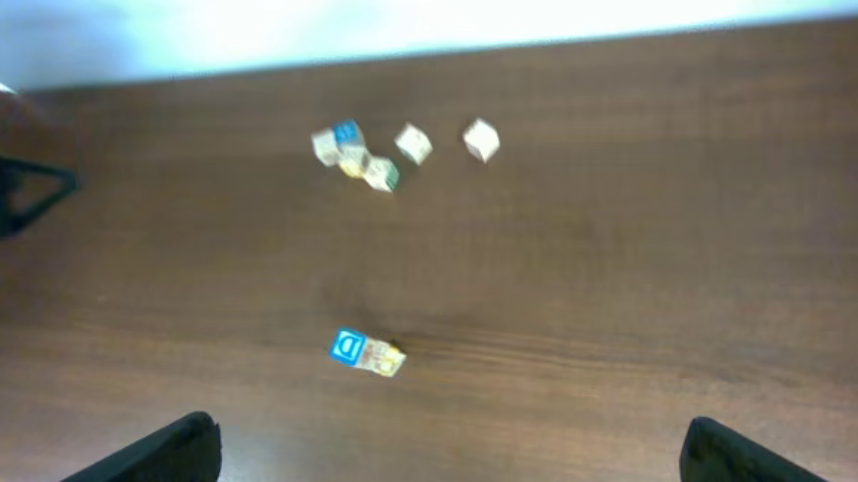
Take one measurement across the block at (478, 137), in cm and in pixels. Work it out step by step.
True size ≈ 4.5 cm
Endpoints: (468, 127), (495, 153)
Size in the image = √((495 - 468)² + (153 - 127)²) = 37 px
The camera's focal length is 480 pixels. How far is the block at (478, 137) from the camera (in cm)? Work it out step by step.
Distance from the camera = focal length · true size / size in the image = 480 · 4.5 / 37 = 58.4 cm
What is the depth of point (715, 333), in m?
0.48
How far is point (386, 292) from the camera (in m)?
0.58
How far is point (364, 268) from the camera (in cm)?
60.1
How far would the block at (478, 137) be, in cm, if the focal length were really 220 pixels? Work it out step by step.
Distance from the camera = focal length · true size / size in the image = 220 · 4.5 / 37 = 26.8 cm
